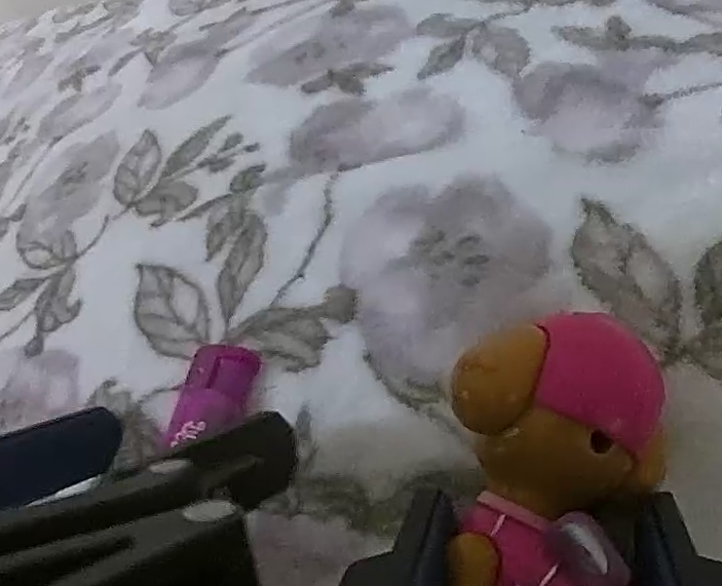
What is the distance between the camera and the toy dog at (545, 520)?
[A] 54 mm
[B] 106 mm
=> [B]
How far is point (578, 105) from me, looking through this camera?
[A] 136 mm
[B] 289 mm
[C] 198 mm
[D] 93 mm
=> [C]
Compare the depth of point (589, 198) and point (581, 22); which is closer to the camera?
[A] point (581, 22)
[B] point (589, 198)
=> [B]
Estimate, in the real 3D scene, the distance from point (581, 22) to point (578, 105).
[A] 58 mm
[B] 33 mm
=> [A]
